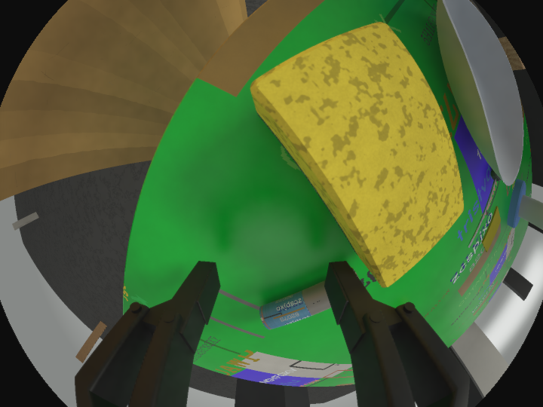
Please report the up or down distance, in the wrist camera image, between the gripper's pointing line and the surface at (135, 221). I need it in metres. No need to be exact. up 0.02
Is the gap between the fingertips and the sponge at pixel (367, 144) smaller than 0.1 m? yes
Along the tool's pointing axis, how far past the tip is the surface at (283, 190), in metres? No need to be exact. 0.02
